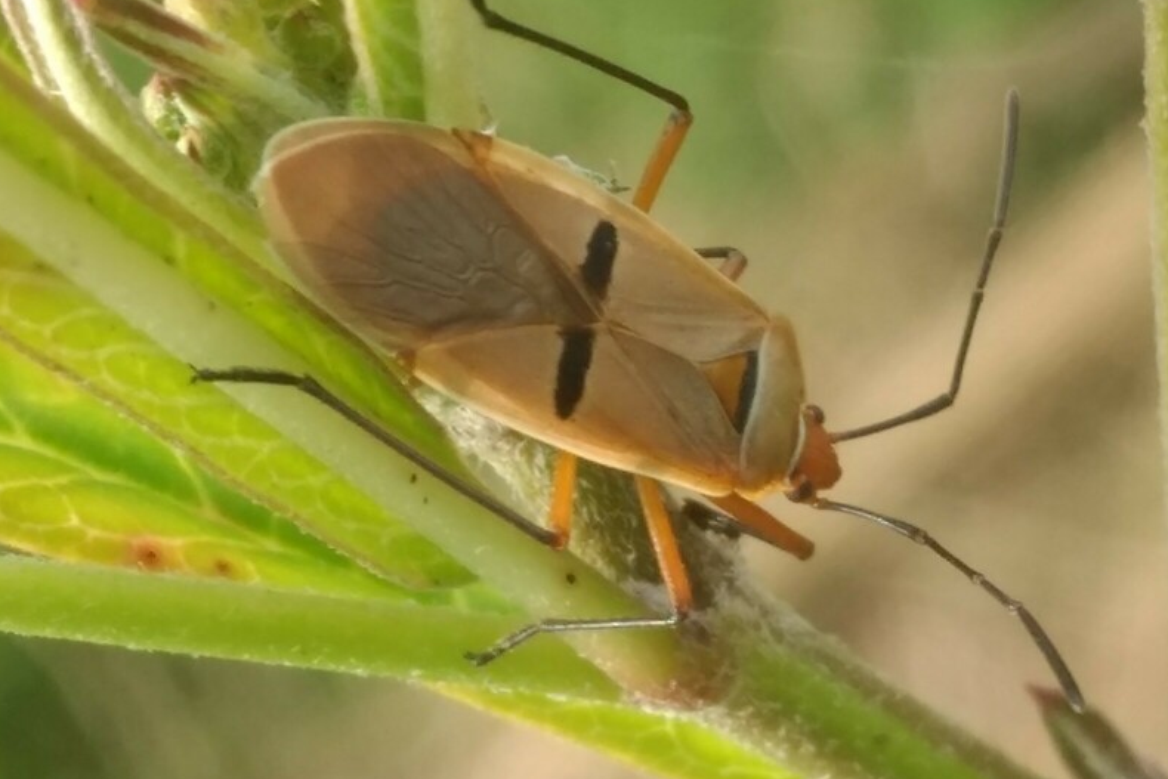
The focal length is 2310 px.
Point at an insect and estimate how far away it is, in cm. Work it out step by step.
Pixel: (578, 324)
Endpoints: (269, 148), (1081, 699)
Size in the image = √((1081 − 269)² + (699 − 148)²) = 981 px
Physical size ≈ 2.4 cm
Distance = focal length × physical size / size in the image = 2310 × 2.4 / 981 = 5.7 cm
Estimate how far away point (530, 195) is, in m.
0.057
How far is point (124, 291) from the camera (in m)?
0.037
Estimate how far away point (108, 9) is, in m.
0.038
